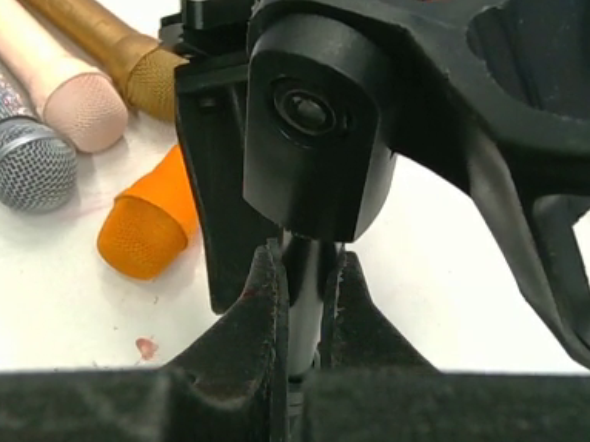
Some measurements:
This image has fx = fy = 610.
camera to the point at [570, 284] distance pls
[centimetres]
Approximately 8.2 cm.
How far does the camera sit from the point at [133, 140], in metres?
Approximately 0.407 m.
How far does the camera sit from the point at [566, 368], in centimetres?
Approximately 37.5 cm.
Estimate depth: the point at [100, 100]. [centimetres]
Approximately 37.2 cm.
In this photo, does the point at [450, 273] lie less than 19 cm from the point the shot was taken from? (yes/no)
No.
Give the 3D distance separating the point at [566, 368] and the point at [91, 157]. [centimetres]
Approximately 33.1 cm.
